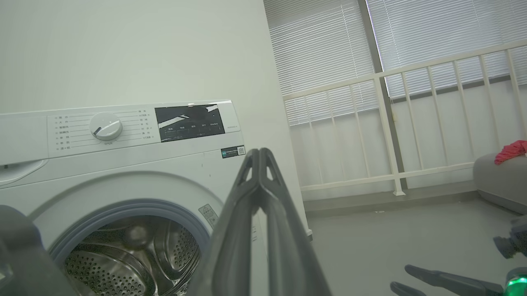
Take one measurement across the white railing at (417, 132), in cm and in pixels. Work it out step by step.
Actual span ≈ 83.0 cm
Edges: (403, 66), (427, 174)
Apparent span = √((427 - 403)² + (174 - 66)²) = 111 px
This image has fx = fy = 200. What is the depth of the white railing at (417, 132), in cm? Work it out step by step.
Distance from the camera = focal length × actual span / apparent span = 200 × 83.0 / 111 = 149.5 cm
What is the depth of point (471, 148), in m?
1.41
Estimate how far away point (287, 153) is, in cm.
132.3
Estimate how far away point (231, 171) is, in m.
0.51
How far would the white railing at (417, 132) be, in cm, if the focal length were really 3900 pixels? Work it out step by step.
Distance from the camera = focal length × actual span / apparent span = 3900 × 83.0 / 111 = 2916.2 cm
